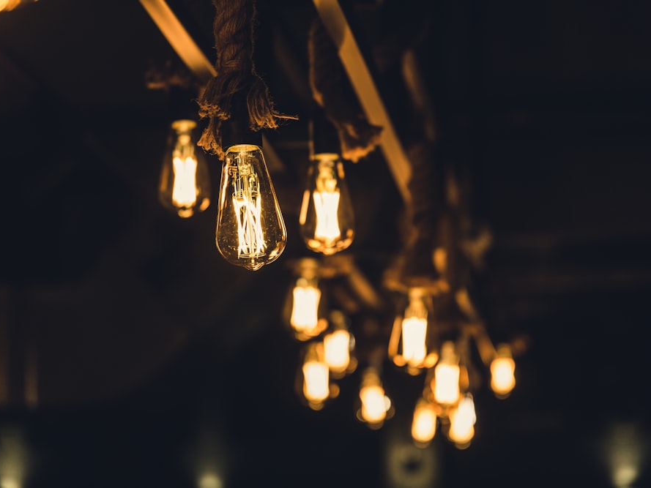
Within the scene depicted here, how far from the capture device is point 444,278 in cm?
369

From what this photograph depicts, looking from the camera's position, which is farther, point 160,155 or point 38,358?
point 38,358

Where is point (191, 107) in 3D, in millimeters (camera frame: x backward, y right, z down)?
(-2206, -339, -345)

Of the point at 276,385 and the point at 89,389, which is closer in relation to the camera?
the point at 89,389

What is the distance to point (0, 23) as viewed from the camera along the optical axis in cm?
242

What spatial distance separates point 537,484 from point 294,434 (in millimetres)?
1870

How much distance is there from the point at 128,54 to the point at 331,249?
121 centimetres

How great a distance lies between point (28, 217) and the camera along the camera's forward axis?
4178 mm

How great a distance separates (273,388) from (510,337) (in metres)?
2.20

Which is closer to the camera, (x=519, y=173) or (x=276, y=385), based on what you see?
(x=519, y=173)

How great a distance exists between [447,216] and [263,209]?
2.61m

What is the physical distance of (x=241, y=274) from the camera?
4.74m

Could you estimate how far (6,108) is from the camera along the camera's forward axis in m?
3.12

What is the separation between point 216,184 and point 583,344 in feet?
16.2

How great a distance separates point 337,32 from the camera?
1.87 metres

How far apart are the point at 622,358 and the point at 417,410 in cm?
262

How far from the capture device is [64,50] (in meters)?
2.68

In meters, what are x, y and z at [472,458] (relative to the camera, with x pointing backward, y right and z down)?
(-6.65, 1.13, 1.64)

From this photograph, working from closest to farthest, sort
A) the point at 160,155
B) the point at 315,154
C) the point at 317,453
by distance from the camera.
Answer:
1. the point at 315,154
2. the point at 160,155
3. the point at 317,453

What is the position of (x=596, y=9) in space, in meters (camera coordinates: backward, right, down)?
(-3.74, 1.17, -1.01)

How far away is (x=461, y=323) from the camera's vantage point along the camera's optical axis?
11.5 feet

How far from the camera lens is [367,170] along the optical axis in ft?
11.2

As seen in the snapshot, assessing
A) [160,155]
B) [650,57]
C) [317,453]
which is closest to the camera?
[160,155]
